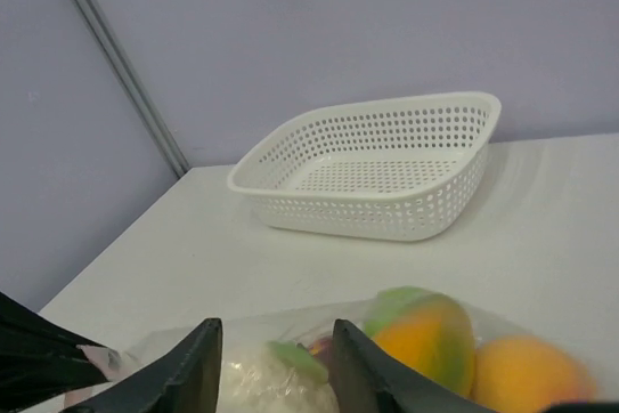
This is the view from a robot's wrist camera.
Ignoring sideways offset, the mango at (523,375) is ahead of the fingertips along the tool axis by 5.0 centimeters.
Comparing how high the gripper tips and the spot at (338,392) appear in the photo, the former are higher.
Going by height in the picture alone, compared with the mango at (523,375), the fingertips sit higher.
